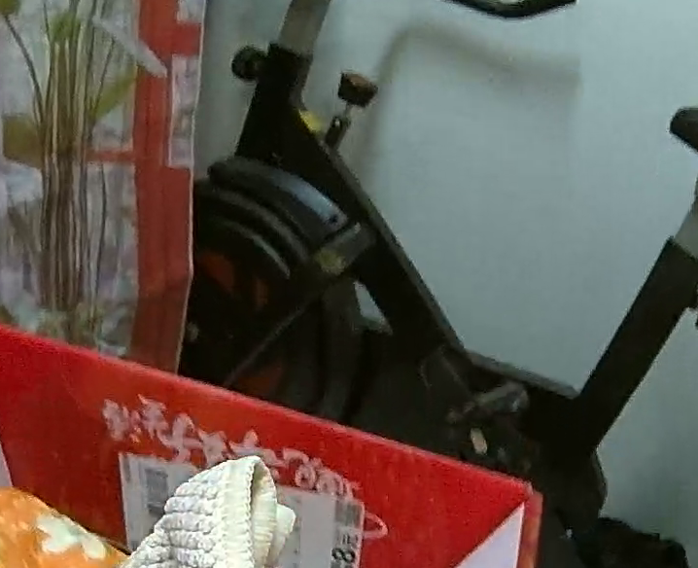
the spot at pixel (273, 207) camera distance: 1.024 m.
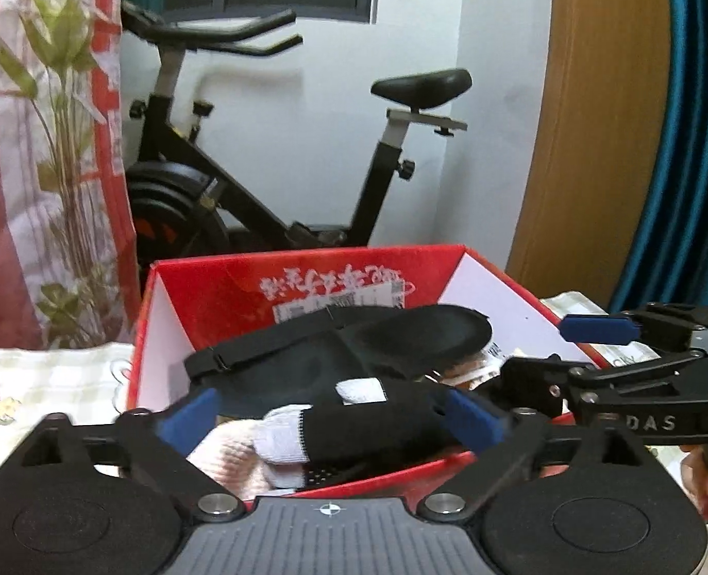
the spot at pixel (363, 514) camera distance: 0.057 m.
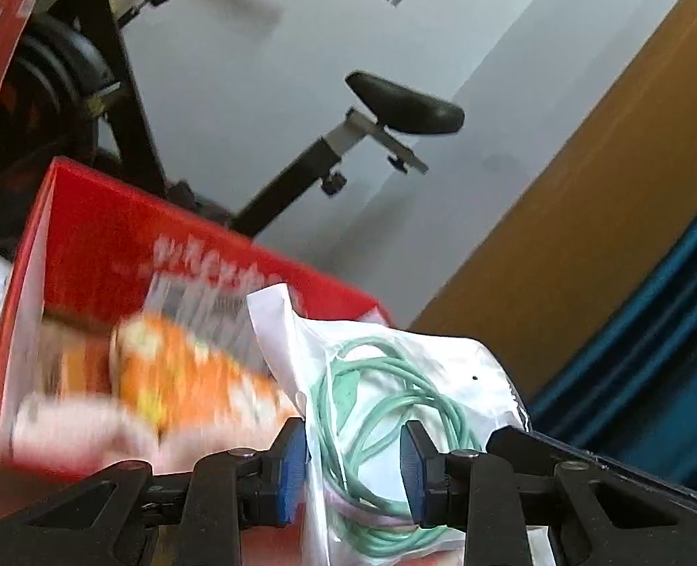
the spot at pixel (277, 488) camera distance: 0.098 m.
